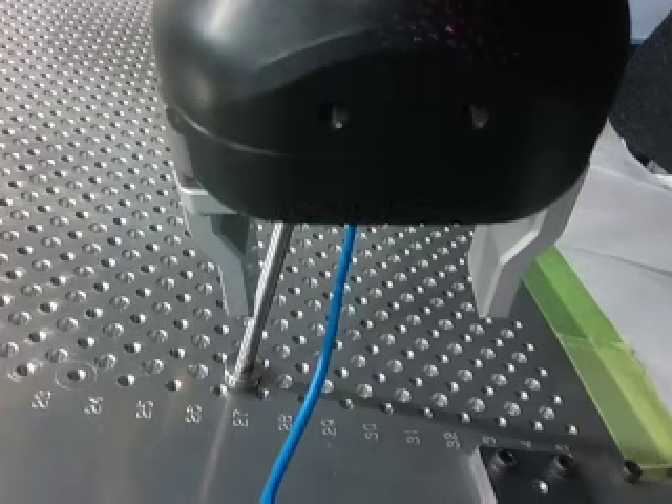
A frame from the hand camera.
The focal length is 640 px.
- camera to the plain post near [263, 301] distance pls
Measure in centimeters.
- 26cm
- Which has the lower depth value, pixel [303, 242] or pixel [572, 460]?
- pixel [572, 460]
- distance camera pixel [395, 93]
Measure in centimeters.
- 8cm
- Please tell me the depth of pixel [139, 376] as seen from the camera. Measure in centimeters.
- 27cm
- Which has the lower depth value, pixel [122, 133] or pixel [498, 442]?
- pixel [498, 442]
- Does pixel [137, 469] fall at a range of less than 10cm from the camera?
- nope
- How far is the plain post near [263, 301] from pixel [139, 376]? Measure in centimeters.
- 7cm
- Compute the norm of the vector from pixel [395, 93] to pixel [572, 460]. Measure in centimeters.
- 26cm
